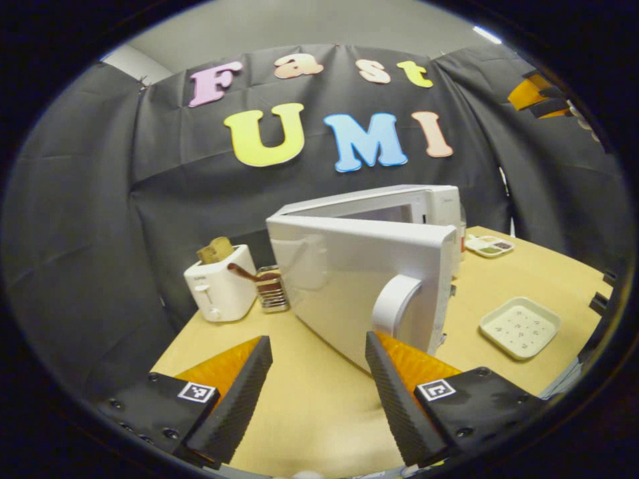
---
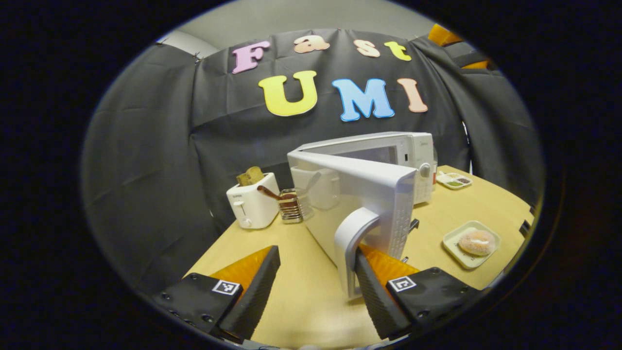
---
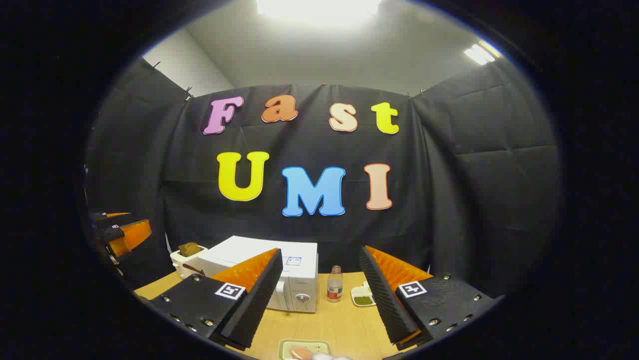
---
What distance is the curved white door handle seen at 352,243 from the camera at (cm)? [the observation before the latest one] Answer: The depth of the curved white door handle seen at 352,243 is 11.3 cm.
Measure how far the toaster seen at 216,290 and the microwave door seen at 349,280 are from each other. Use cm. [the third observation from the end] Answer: Measured in 3D, the distance from the toaster seen at 216,290 to the microwave door seen at 349,280 is 38.8 cm.
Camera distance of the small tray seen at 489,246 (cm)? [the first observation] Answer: The small tray seen at 489,246 lies at roughly 60.1 cm from the camera.
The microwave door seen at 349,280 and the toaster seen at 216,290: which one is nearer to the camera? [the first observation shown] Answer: Comparing the microwave door seen at 349,280 with the toaster seen at 216,290, the nearer to the camera is the microwave door.
